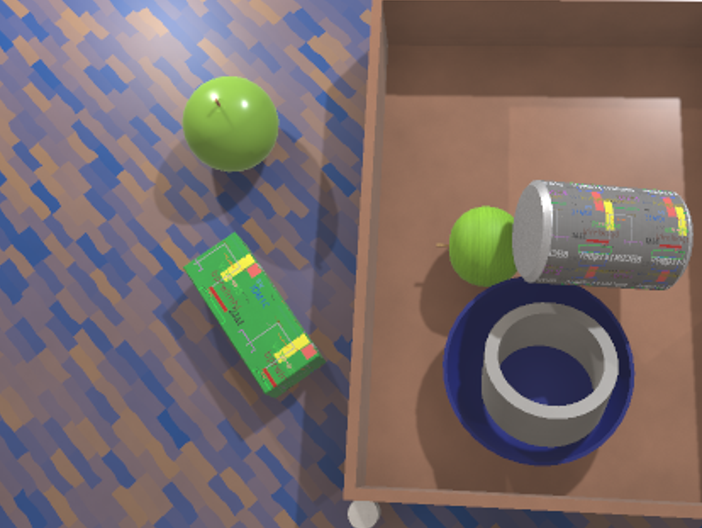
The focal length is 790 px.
Measured in 3D, the distance from the can at column 601, row 236 to pixel column 697, row 243 is 0.16 m.
Of pixel column 414, row 168 and the can at column 601, row 236, the more remote from the camera is pixel column 414, row 168.
From the lens, pixel column 453, row 462 is about 0.62 m away.
The estimated distance from pixel column 414, row 168 to pixel column 672, row 359 is 0.26 m.
The depth of pixel column 90, row 22 is 0.76 m.
Pixel column 697, row 243 appears at a camera distance of 0.64 m.
